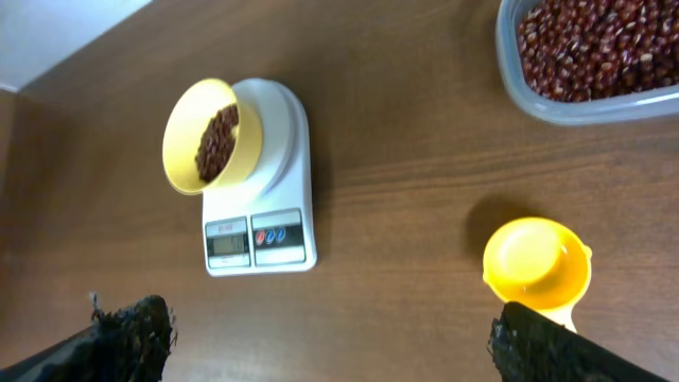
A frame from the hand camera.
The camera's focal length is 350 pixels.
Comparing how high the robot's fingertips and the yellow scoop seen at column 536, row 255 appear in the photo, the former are lower.
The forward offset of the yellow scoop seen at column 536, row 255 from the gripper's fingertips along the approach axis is 136 mm.
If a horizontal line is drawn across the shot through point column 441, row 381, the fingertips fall above it.
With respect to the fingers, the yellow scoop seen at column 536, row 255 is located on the right.
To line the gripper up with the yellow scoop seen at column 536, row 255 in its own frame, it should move 144 mm to the right and 75 mm down.
